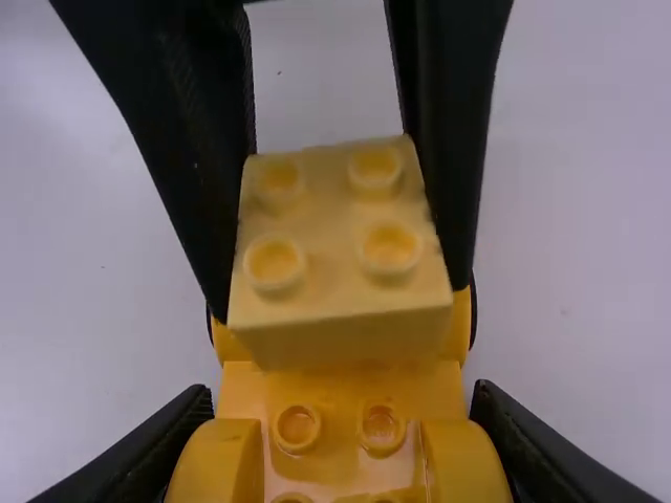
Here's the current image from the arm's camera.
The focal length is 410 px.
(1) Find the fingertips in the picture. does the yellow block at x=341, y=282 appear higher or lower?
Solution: higher
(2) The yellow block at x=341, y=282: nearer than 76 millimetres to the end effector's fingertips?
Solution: yes
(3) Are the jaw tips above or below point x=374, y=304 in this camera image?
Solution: below
